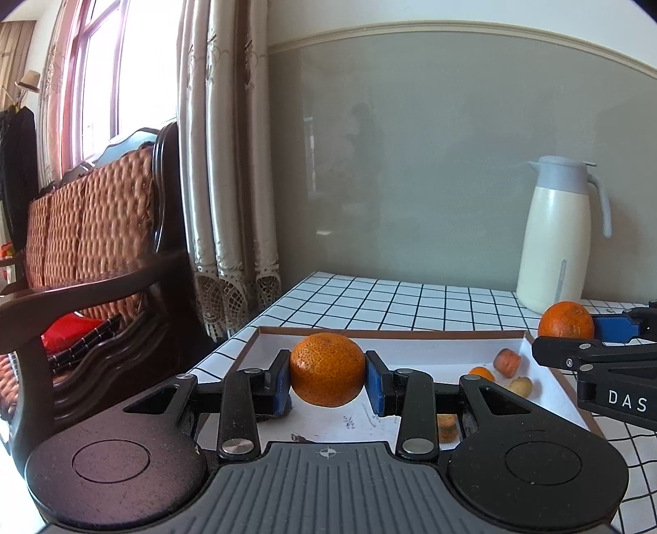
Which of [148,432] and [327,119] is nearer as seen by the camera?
[148,432]

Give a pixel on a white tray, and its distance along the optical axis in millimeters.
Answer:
[390,336], 343 millimeters

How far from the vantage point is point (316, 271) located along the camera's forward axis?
28.43 inches

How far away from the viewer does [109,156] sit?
781 millimetres

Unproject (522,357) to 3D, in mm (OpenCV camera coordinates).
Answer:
(237, 90, 312)

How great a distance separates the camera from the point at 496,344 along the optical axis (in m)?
0.324

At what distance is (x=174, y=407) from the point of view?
0.073m

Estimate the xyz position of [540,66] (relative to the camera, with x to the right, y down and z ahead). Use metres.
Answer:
(0.432, -0.442, 0.390)

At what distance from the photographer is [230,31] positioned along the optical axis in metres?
0.470

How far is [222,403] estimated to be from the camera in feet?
0.262

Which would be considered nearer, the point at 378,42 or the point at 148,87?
the point at 378,42

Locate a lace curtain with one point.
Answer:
[230,185]

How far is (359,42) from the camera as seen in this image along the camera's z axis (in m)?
0.513

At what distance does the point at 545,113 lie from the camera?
0.426 m

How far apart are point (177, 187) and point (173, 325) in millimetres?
340

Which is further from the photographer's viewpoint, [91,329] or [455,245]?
[91,329]

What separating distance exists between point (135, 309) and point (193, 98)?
52.6 centimetres

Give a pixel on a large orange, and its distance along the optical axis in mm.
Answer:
(325,364), 129 mm

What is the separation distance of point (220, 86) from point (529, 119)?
0.627 m

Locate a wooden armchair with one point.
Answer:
(103, 247)

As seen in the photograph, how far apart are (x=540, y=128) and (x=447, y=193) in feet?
0.831
